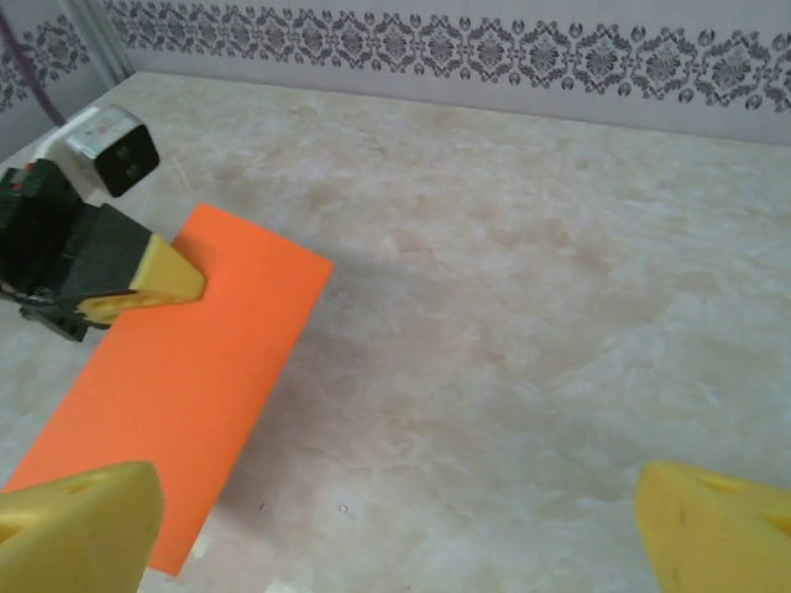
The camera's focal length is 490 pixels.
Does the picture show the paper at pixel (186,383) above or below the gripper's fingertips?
above
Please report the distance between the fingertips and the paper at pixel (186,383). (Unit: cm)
19.2 cm
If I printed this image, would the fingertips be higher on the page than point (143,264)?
no
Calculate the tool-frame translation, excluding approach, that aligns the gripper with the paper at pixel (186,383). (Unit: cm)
left 10.9 cm / down 7.5 cm
